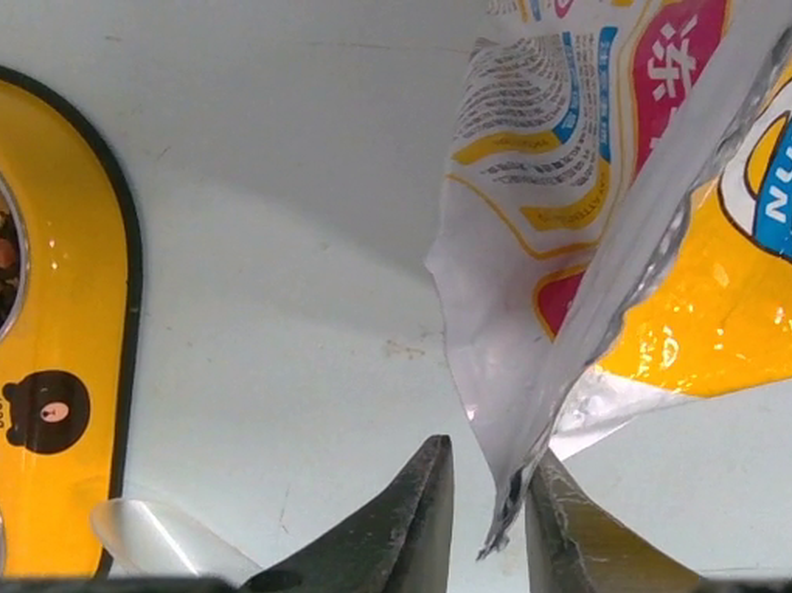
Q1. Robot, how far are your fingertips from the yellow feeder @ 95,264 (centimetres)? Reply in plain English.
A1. Something like 33.0 cm.

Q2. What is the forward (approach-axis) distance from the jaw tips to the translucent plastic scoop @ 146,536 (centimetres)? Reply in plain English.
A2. About 10.8 cm, forward only.

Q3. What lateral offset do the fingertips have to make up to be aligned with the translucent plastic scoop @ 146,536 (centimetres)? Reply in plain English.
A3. Approximately 21.7 cm left.

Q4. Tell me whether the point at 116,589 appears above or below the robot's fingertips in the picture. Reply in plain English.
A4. In the picture, the point at 116,589 is below the robot's fingertips.

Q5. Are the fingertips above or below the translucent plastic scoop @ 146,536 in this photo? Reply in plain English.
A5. In the photo, the fingertips are above the translucent plastic scoop @ 146,536.

